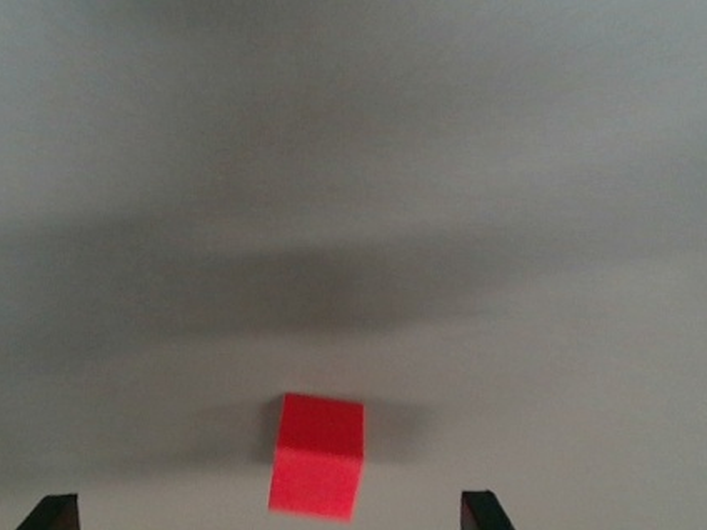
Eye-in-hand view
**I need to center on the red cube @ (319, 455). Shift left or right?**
Should be right.

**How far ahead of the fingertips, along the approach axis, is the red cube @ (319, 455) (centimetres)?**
That'd be 9.2 centimetres.

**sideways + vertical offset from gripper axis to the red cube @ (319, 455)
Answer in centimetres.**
You'd move 1.4 centimetres to the right and 2.7 centimetres down.

